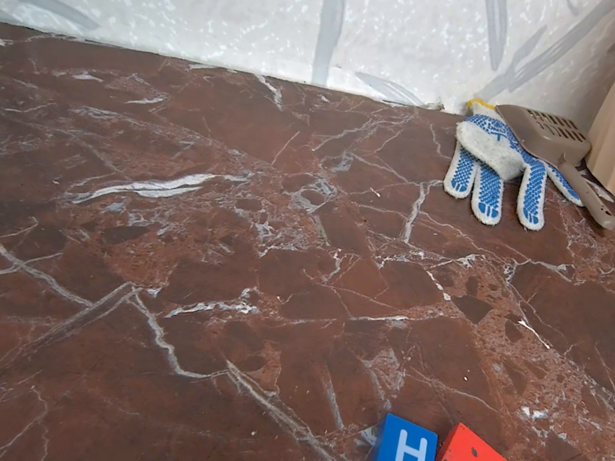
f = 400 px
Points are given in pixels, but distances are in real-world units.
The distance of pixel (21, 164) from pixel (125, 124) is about 83 millimeters.
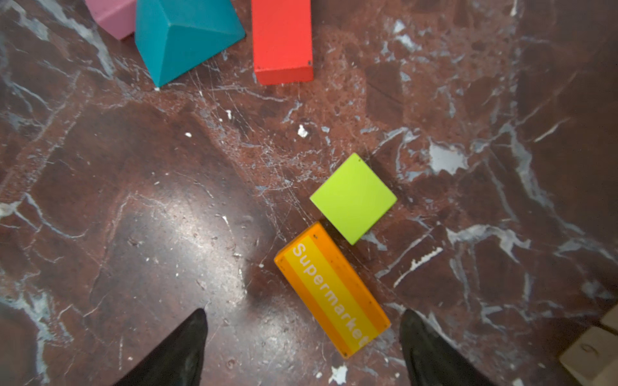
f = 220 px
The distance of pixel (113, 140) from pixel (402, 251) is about 175 millimeters.
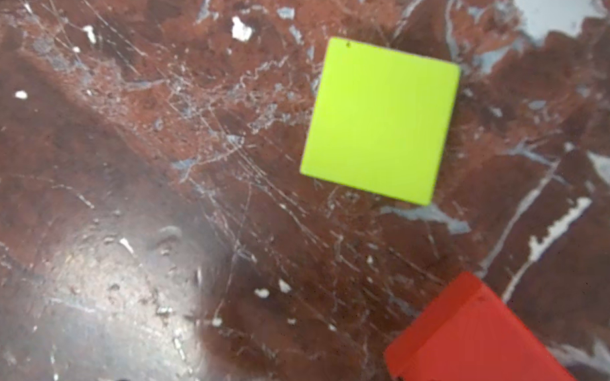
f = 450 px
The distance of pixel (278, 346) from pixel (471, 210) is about 60 millimeters.
